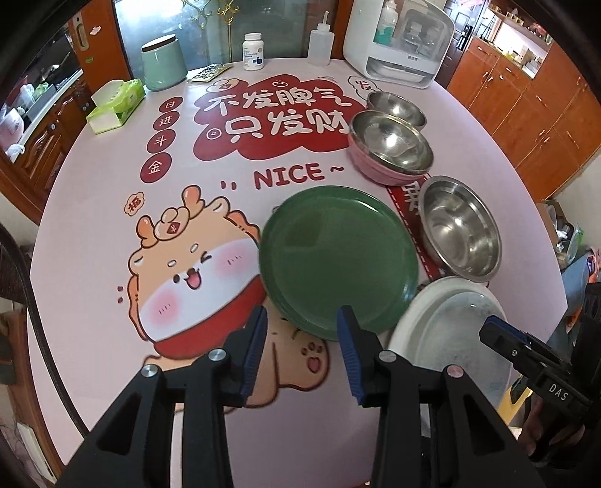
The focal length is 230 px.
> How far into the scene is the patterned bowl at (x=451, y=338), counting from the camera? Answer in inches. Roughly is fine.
9 in
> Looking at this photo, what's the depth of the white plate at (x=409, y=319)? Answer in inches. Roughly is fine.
8 in
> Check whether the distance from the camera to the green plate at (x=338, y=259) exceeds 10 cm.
yes
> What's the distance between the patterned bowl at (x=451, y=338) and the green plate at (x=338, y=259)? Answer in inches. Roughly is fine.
7 in
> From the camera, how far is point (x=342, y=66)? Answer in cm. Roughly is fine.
48 cm
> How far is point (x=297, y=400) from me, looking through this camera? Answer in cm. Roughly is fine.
19 cm
